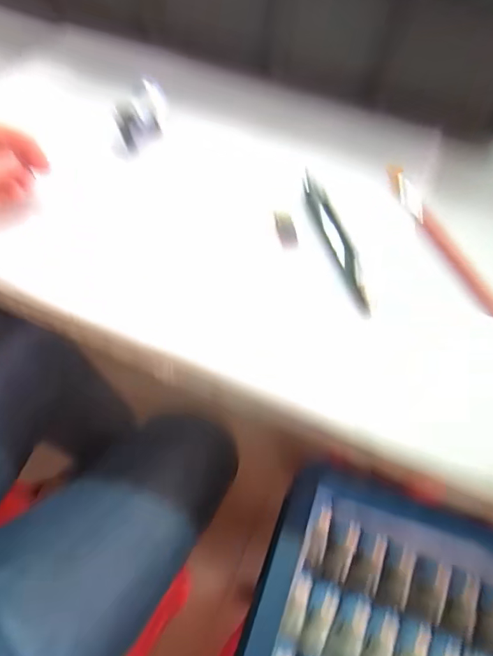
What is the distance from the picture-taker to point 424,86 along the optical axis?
0.423m

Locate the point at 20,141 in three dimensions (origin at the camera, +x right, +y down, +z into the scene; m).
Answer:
(-0.162, -0.132, 0.318)

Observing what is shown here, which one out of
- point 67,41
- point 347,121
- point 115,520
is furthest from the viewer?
point 67,41

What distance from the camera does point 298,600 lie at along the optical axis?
16.18 inches

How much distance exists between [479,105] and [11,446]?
1.908 feet

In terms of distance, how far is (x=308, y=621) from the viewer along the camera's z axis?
1.304 ft

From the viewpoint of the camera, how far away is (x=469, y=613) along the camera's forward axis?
0.418 metres

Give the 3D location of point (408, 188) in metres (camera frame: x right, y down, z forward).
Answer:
(0.135, -0.116, 0.400)

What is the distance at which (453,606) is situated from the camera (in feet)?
1.390

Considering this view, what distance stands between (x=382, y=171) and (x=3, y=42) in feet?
1.409

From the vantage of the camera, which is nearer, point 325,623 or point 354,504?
point 325,623

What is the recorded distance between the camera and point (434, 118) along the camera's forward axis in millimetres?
437

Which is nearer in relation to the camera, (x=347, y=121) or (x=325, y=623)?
(x=325, y=623)

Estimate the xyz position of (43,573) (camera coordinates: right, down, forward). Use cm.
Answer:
(-18.0, 21.8, 36.8)

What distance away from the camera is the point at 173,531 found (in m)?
0.416

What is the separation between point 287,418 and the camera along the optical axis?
287 millimetres

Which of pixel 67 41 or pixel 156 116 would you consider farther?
pixel 67 41

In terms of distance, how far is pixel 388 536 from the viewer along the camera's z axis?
44.6 centimetres

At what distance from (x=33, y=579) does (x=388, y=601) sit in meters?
0.324

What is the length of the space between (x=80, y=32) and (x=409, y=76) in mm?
342

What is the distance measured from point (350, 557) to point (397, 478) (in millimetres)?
206

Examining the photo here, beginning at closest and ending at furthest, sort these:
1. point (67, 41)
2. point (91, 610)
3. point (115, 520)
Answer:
point (91, 610) < point (115, 520) < point (67, 41)

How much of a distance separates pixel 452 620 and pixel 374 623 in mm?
76
